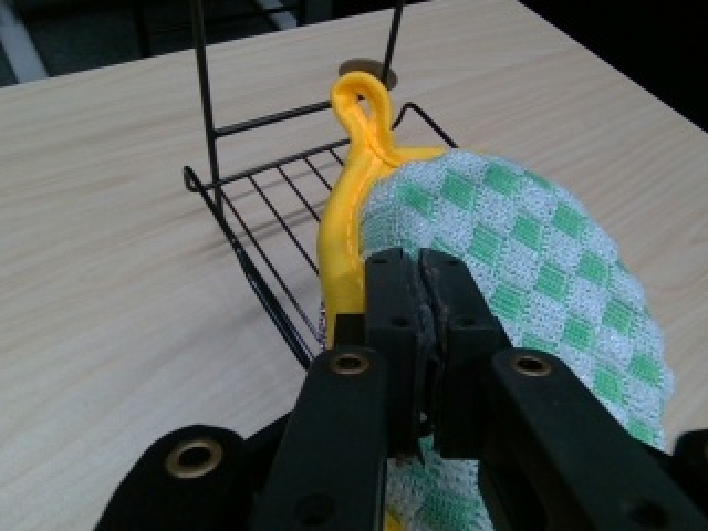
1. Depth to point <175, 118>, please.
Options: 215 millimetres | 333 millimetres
333 millimetres
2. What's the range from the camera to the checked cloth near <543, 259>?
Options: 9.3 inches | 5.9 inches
5.9 inches
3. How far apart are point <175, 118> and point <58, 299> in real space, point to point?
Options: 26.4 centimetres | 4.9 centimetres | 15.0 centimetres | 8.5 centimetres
15.0 centimetres
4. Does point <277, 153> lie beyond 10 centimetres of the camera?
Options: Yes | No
Yes
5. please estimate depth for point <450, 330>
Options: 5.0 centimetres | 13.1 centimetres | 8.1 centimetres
8.1 centimetres
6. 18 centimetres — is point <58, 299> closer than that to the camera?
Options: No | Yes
No
